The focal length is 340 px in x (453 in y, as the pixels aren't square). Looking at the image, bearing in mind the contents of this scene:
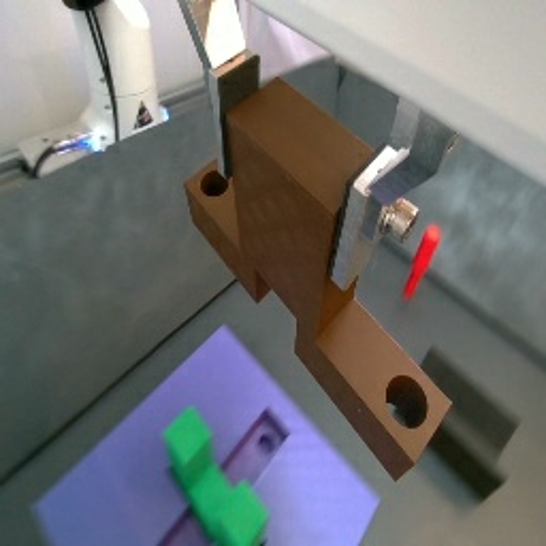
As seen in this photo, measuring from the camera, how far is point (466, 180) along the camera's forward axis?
581 millimetres

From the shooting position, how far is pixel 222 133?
0.492 feet

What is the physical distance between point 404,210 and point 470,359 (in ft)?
1.615

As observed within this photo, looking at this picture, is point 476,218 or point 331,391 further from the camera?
point 476,218

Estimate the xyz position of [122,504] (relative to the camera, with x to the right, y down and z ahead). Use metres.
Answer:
(-0.133, 0.158, 0.305)

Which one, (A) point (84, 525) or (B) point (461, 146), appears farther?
(B) point (461, 146)

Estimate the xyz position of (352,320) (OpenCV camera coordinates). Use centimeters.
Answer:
(4.7, 1.9, 18.1)

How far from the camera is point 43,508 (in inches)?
11.66

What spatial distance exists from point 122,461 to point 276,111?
0.300 m

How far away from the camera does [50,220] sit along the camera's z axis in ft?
1.259

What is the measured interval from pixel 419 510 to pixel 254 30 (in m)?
0.887

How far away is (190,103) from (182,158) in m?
0.452

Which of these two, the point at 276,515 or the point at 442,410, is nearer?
the point at 442,410

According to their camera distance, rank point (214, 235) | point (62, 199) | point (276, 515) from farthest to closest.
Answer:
point (62, 199) → point (276, 515) → point (214, 235)

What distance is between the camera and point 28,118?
73.4 centimetres

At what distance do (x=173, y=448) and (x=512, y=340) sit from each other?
1.762ft

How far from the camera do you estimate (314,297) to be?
0.508 feet

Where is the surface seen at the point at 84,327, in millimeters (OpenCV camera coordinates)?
(-222, 47, 404)

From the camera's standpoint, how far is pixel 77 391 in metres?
0.397

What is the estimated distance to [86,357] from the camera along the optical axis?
40.4cm

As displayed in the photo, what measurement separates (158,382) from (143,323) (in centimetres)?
6.3

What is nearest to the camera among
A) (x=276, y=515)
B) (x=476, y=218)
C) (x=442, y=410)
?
(x=442, y=410)

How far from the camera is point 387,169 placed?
101 millimetres
